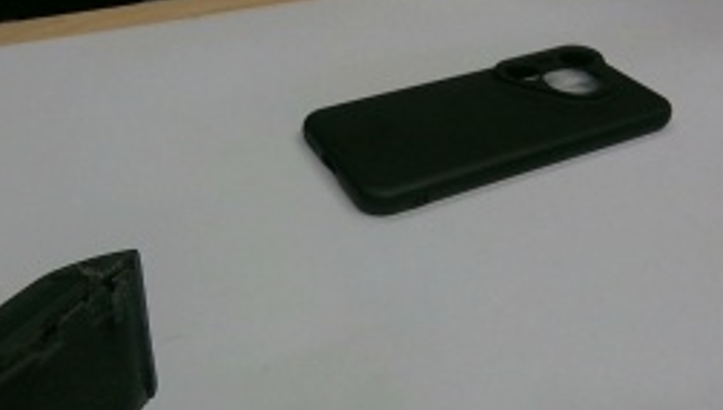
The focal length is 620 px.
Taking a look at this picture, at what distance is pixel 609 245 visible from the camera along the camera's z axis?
0.226m

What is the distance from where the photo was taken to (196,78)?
334 mm

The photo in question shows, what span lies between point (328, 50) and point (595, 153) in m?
0.163

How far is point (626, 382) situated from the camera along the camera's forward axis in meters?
0.177

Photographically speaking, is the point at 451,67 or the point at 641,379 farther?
the point at 451,67

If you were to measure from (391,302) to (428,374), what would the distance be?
0.031m

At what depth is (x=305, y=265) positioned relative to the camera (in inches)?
8.69

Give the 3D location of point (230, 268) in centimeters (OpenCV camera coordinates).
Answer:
(-4.5, 2.2, 22.0)

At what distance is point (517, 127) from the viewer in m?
0.274

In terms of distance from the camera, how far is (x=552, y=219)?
238 millimetres

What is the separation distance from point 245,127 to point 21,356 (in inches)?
9.33

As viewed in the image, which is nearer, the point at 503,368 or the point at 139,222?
the point at 503,368

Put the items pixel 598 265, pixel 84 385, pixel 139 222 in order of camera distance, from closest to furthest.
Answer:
pixel 84 385 < pixel 598 265 < pixel 139 222

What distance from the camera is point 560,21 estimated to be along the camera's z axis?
39.0 centimetres

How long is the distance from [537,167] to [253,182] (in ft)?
0.394

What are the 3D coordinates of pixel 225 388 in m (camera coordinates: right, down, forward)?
(-0.039, 0.054, 0.179)

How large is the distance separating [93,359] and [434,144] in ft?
0.672

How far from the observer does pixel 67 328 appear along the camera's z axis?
0.071m

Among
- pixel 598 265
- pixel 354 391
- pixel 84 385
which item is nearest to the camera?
pixel 84 385

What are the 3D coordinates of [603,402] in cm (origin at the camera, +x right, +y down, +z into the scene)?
(7.0, 5.7, 17.2)

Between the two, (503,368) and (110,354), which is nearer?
(110,354)

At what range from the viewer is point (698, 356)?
0.184 m

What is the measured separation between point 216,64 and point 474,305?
0.705ft
